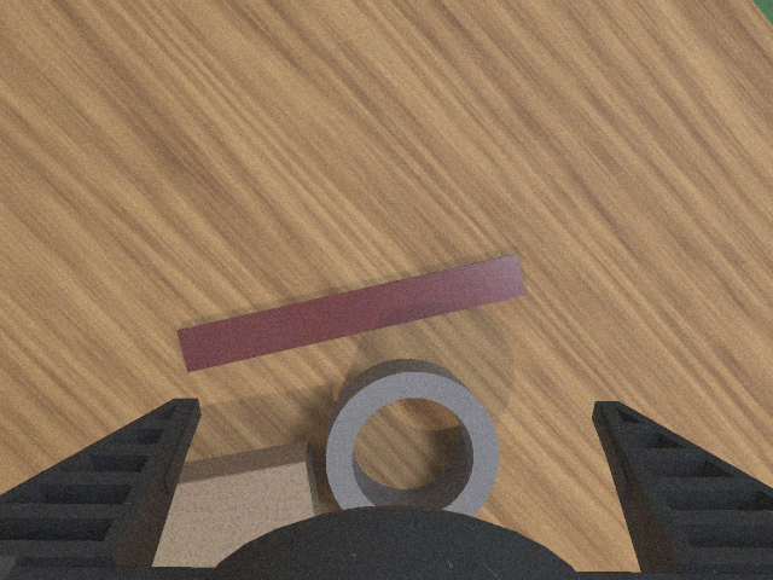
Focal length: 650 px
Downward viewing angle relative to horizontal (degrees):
84
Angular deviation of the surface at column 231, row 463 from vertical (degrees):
0
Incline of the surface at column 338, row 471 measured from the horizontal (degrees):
0
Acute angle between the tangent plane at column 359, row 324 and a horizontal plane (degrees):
0
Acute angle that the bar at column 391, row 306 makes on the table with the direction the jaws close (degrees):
13
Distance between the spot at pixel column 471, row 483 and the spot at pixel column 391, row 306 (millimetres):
125
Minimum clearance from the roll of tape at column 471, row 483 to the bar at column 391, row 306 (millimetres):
24
